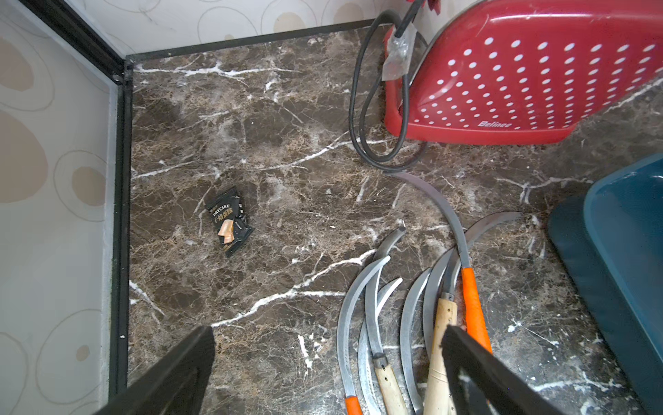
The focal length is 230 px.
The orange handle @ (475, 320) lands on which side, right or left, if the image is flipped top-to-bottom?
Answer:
Right
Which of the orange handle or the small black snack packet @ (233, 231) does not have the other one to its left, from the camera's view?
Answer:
The small black snack packet
